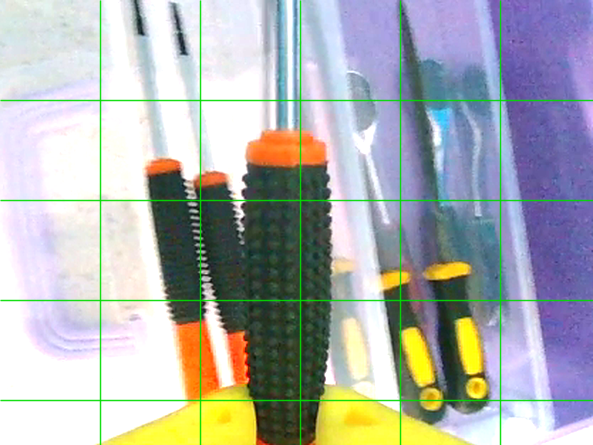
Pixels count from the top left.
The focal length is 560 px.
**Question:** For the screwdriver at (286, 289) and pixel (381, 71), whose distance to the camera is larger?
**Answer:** Pixel (381, 71) sits farther back.

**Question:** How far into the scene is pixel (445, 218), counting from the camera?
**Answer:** Approximately 23.5 cm.

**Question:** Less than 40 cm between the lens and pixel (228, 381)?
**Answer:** Yes

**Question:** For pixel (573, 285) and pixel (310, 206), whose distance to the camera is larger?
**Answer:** That would be pixel (573, 285).

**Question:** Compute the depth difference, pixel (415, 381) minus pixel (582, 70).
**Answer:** Depth difference is -7.2 cm.

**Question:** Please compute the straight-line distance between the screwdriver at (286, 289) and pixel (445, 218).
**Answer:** About 17.0 cm.

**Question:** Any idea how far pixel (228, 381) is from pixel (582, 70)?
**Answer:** roughly 24.3 cm

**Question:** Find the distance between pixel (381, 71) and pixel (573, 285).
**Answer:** Looks like 16.3 cm.

